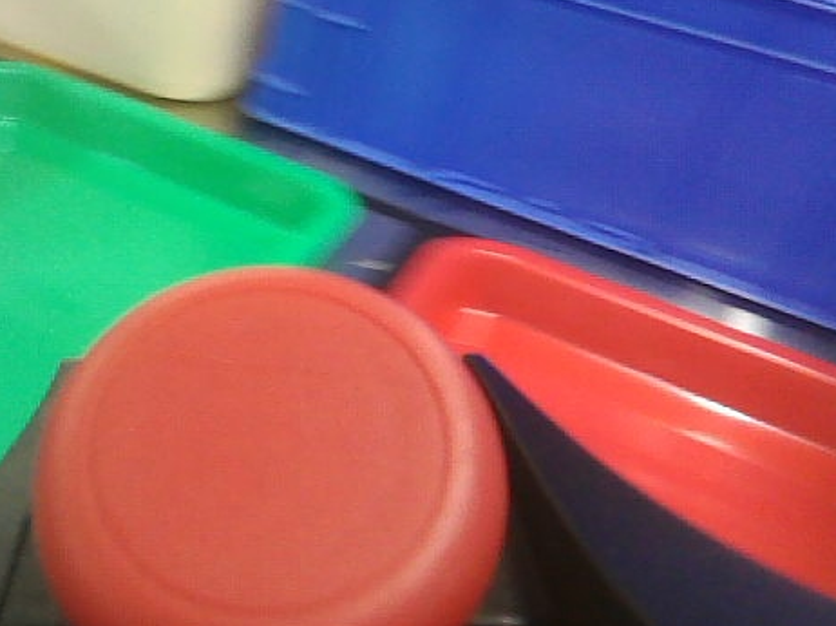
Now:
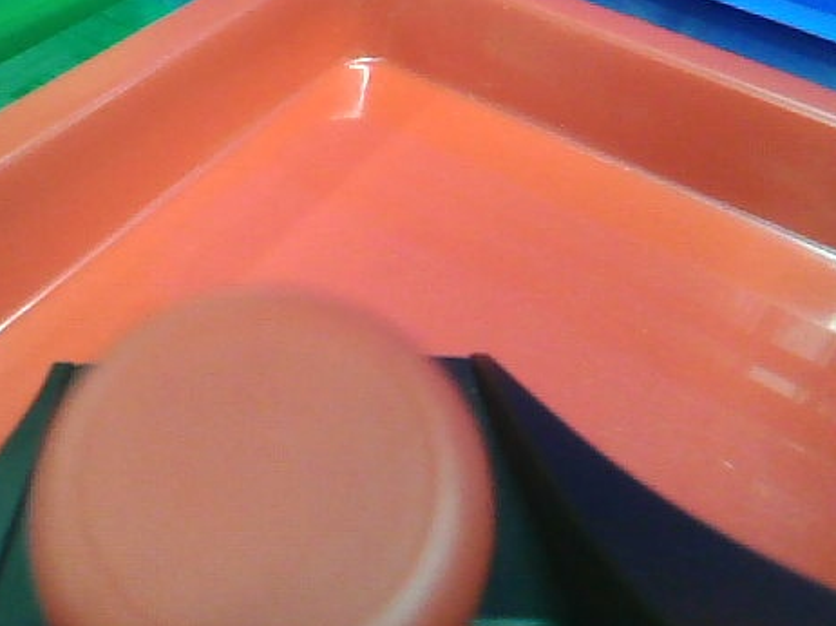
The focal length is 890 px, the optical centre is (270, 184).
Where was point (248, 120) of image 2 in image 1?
hidden
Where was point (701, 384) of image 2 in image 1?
[721, 496]
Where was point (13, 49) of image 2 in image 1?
hidden
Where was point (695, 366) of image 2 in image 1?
[715, 487]
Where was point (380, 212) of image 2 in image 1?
hidden
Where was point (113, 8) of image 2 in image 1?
hidden
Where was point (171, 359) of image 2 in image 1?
moved
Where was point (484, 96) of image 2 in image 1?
[558, 335]
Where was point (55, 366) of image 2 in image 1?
on the gripper
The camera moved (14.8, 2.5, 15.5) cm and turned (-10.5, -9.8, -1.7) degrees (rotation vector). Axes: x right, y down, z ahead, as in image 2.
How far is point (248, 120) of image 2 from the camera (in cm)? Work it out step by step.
Match in image 1: hidden, so can't triangulate
Depth by eye ≈ 23.8 cm
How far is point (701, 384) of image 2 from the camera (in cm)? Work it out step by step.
Match in image 1: (721, 496)
Lens distortion: small
Without the rotation = (721, 496) rotated by (10.5, 9.8, 1.7) degrees = (895, 361)
Parallax in x = 895 − 701 = 194 px
Pixels from centre = 895 − 270 = 625 px
Depth = (focal length × move right − pixels from centre × move ahead) ÷ parallax = (890 × 14.8 − 625 × 15.5) ÷ 194 = (13172 − 9687.5) ÷ 194 = 3484.5 ÷ 194 = 18.0 cm
